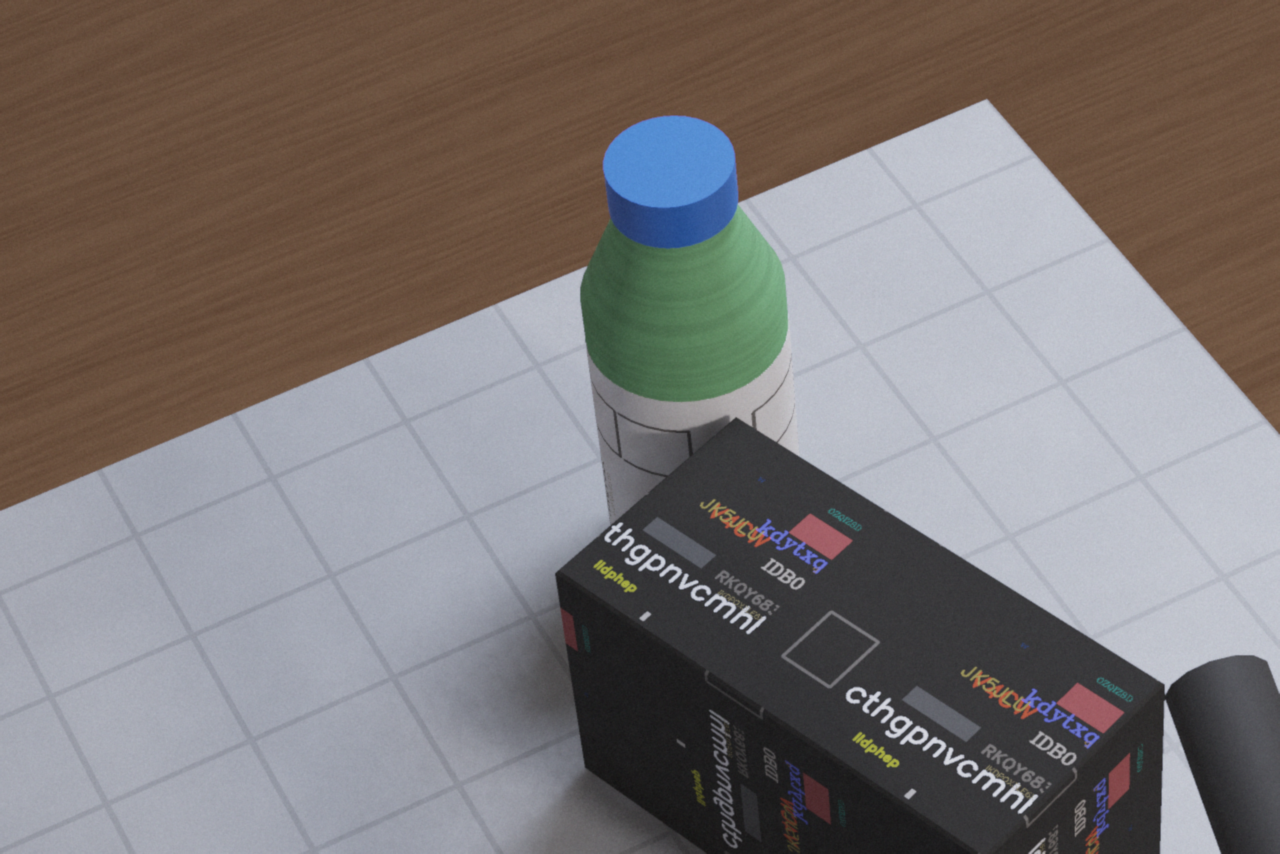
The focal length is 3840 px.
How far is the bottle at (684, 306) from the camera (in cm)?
93.4
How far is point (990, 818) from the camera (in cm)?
81.8
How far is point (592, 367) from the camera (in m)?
0.913
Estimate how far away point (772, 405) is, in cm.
91.4
